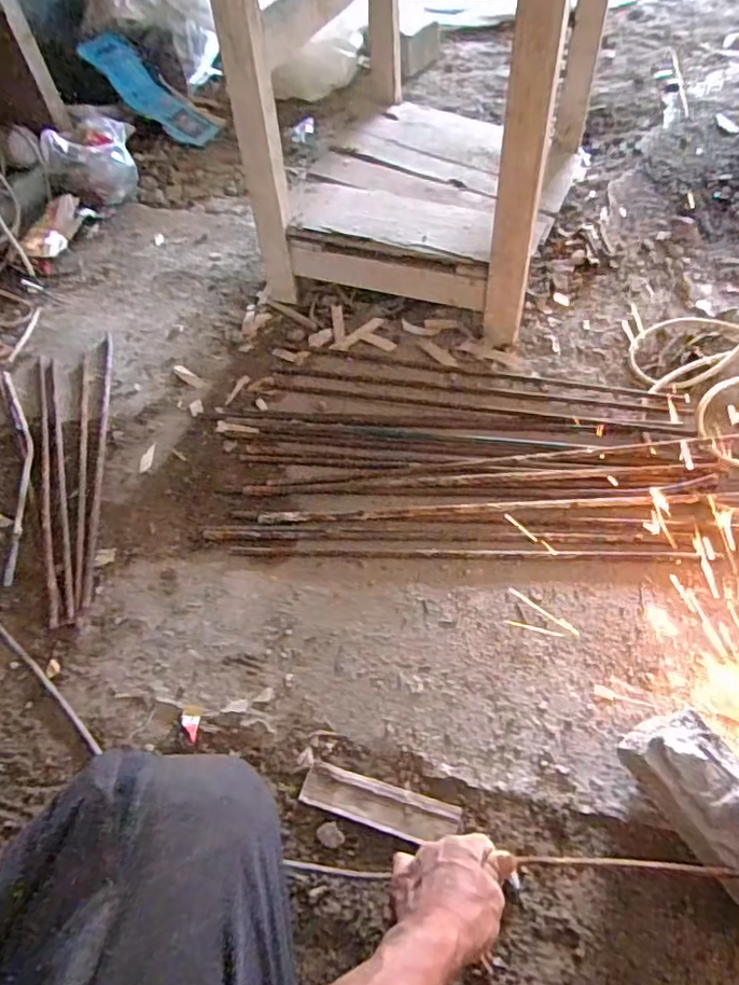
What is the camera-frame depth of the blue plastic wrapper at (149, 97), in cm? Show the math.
Edge pixels: (89, 38), (208, 144)
True span across the line of sight: about 39.3 cm
Span in the image = sqrt((208 - 89)^2 + (144 - 38)^2) = 159 px
Focal length: about 620 px
Depth = focal length * true span / span in the image = 620 * 39.3 / 159 = 153.2 cm
